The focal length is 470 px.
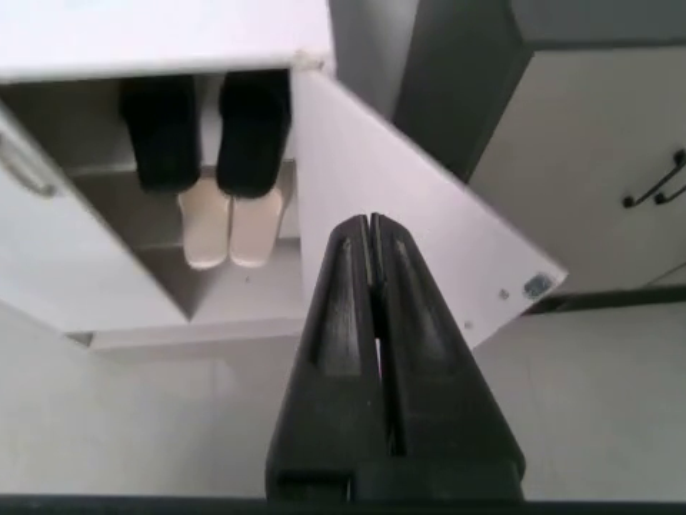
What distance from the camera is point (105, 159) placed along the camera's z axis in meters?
0.57

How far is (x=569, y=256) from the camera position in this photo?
2.785ft

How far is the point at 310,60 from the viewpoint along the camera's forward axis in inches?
15.40

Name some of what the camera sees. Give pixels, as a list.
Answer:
- open door (455,200)

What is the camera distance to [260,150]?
593 mm

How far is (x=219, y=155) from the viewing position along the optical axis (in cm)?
60.1

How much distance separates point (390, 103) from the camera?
0.89 meters

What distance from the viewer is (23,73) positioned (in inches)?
14.09
